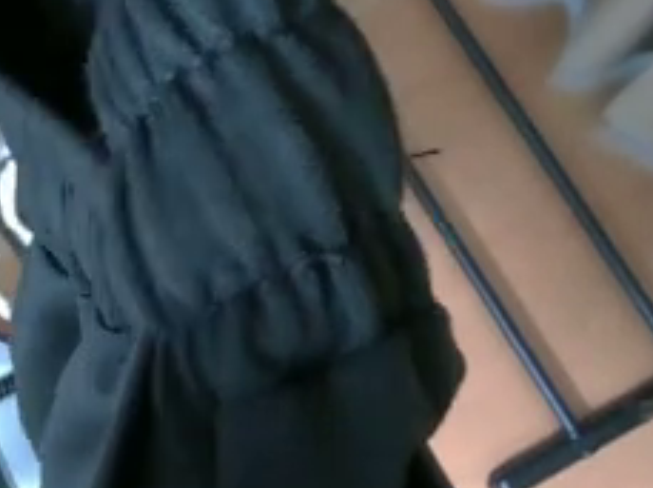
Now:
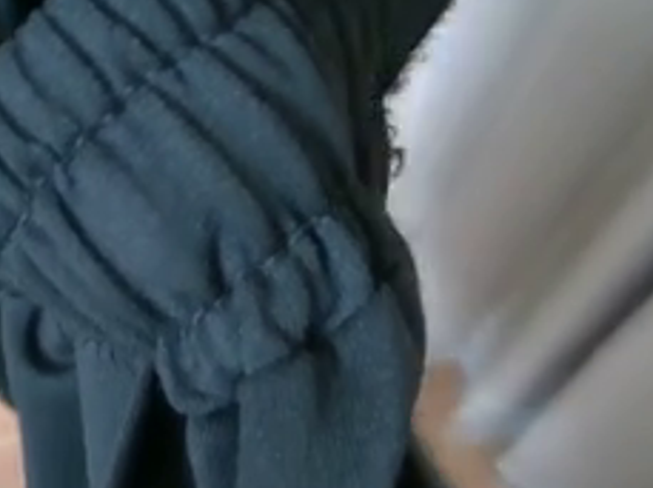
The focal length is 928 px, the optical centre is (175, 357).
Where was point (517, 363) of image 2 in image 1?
[627, 5]
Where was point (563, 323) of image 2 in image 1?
out of view
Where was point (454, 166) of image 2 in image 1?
out of view
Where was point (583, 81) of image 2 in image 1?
out of view
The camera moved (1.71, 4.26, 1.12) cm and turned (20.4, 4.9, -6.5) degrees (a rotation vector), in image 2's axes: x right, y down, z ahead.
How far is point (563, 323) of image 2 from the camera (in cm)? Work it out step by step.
In image 1: out of view, so can't triangulate
Depth ≈ 102.0 cm
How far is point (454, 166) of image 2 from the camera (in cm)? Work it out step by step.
In image 1: out of view, so can't triangulate
Depth ≈ 118.6 cm
